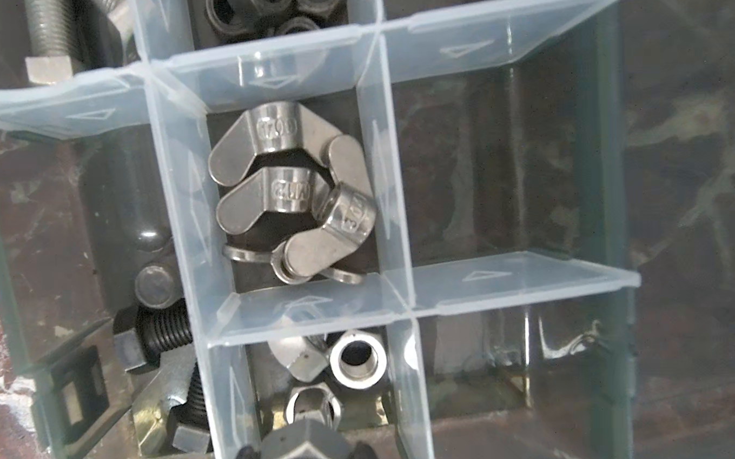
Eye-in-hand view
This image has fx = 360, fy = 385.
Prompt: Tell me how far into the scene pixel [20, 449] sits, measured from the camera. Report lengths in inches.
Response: 5.7 inches

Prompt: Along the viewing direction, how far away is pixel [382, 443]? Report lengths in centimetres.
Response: 16.4 centimetres

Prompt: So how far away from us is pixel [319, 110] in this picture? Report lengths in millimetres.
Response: 152 millimetres

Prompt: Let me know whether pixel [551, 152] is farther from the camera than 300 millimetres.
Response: no

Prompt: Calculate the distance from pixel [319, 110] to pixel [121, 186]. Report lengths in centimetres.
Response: 8.9 centimetres

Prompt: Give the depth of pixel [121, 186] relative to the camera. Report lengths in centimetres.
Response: 14.1 centimetres

